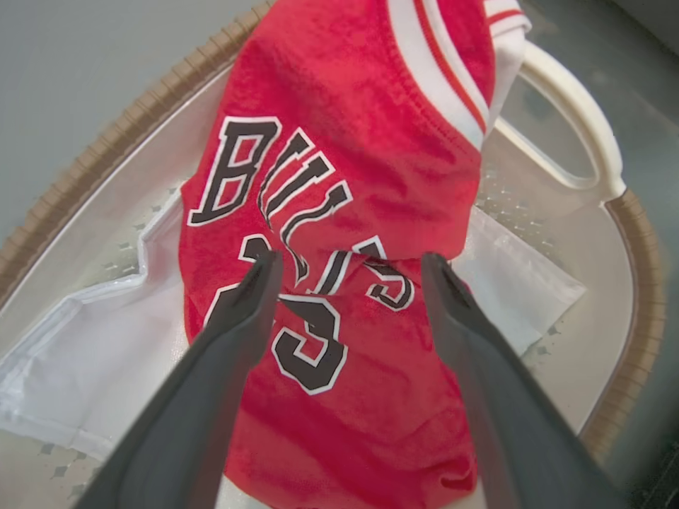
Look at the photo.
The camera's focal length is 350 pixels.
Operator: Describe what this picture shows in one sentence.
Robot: Two dark gripper fingers reach over a red jersey with black and white lettering, lying on some white material in a pale basket with a tan rim.
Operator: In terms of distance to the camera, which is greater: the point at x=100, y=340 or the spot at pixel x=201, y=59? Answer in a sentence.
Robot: When the point at x=100, y=340 and the spot at pixel x=201, y=59 are compared by camera distance, the farther is the point at x=100, y=340.
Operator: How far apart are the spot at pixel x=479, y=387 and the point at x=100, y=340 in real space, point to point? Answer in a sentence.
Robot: The distance from the spot at pixel x=479, y=387 to the point at x=100, y=340 is 19.3 cm.
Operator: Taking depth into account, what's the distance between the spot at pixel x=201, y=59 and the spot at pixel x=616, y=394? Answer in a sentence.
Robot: The straight-line distance between the spot at pixel x=201, y=59 and the spot at pixel x=616, y=394 is 22.7 cm.
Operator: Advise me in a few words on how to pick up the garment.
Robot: Pinch a fold and lift gently.
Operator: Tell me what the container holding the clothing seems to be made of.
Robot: It seems to be made of plastic.
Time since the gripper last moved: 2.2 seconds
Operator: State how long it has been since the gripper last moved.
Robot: It has been 2.2 seconds since the gripper last moved.
